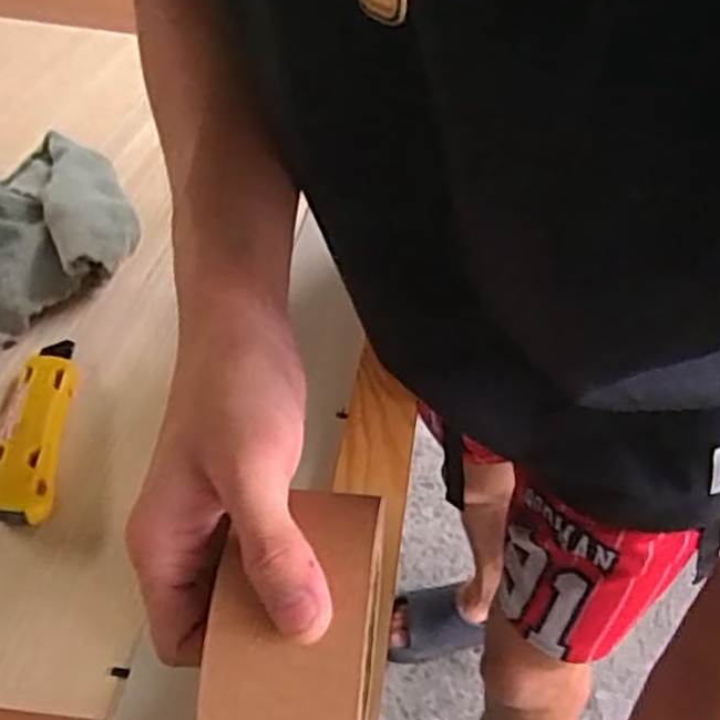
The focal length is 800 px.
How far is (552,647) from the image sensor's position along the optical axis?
1.892ft

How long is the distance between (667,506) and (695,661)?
20.7cm

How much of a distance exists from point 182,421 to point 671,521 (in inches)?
13.52

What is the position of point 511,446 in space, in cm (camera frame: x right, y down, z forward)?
(9.3, 5.4, 47.5)

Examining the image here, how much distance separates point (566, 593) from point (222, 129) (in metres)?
0.38

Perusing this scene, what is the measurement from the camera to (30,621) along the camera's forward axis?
0.38 metres

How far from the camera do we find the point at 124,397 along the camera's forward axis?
506 mm

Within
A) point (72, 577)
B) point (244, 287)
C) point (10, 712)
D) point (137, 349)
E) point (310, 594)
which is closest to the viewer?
point (310, 594)

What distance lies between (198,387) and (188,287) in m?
0.05

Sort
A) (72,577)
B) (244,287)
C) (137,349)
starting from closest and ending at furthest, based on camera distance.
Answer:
(244,287) < (72,577) < (137,349)

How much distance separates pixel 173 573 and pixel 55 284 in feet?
1.16

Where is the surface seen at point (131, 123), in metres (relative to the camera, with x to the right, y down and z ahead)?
(-0.213, -0.220, 0.794)

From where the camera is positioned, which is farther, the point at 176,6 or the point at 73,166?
the point at 73,166

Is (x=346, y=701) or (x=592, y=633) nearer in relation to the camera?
(x=346, y=701)

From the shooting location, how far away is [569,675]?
646 millimetres

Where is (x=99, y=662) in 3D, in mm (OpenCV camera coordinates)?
(-117, 138, 362)

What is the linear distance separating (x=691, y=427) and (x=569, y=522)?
4.69 inches

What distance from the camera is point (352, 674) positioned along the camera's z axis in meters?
0.24

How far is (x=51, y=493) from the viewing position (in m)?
0.43

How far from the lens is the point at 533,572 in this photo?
567 mm

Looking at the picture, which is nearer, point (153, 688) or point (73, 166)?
point (153, 688)

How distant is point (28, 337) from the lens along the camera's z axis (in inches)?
21.14

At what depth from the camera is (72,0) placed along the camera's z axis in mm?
1322
